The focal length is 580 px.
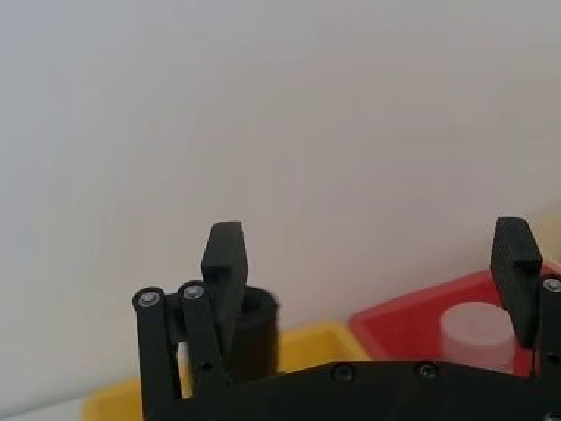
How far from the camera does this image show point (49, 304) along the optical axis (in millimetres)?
439

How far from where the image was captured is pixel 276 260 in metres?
0.486

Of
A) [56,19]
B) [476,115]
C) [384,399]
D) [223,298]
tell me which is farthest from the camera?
[476,115]

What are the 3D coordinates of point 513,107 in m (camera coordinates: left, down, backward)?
(-0.221, -0.098, -0.524)

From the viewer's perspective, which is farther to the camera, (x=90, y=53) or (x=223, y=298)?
(x=90, y=53)

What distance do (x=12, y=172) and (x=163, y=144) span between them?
0.099 m

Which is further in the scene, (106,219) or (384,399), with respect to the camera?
(106,219)

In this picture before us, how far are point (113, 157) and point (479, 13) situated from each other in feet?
1.057

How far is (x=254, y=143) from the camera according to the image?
45.2 centimetres

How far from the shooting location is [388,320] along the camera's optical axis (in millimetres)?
470

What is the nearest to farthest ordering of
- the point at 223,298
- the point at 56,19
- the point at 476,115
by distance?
the point at 223,298 < the point at 56,19 < the point at 476,115

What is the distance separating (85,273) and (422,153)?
0.955 feet

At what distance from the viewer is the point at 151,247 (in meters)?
0.448

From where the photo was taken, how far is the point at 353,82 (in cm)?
46.2

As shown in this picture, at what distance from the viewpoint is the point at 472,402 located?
10.5 centimetres

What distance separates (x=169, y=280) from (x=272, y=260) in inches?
3.27

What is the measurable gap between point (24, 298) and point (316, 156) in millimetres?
238

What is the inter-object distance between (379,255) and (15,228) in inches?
11.44

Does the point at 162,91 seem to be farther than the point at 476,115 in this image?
No

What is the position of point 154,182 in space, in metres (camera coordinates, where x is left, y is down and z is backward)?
(0.091, -0.021, -0.438)

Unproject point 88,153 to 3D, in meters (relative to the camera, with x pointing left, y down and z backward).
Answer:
(0.132, -0.040, -0.419)

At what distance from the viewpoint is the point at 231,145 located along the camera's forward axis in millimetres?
447

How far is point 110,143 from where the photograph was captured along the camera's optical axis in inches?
16.58
